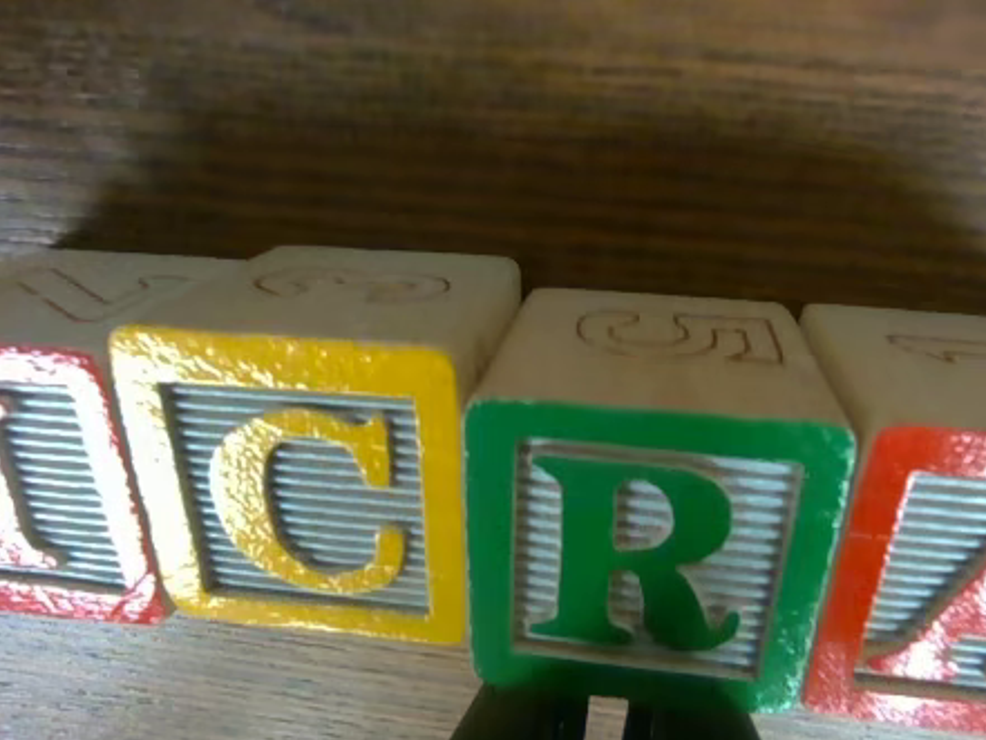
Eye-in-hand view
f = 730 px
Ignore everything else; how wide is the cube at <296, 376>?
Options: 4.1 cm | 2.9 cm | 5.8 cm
2.9 cm
